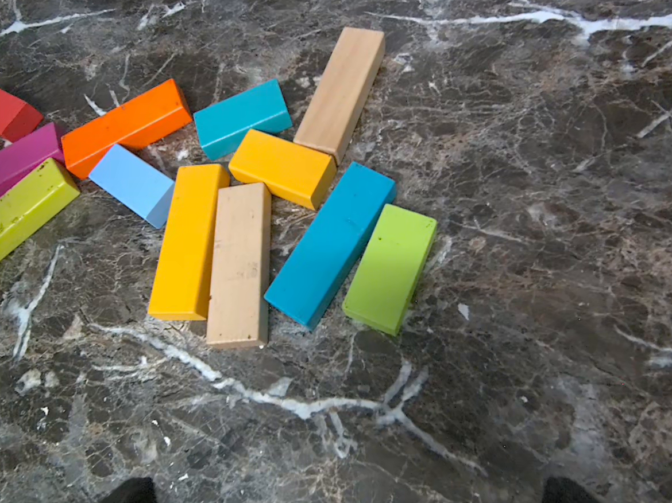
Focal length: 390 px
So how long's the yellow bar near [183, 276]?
Physically, the yellow bar near [183, 276] is about 0.091 m in length.
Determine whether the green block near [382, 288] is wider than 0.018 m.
yep
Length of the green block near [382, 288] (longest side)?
Tip to tip, the green block near [382, 288] measures about 0.061 m.
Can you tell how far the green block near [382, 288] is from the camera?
By my estimate, the green block near [382, 288] is 0.197 m from the camera.
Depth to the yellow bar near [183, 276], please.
The yellow bar near [183, 276] sits 0.220 m from the camera.
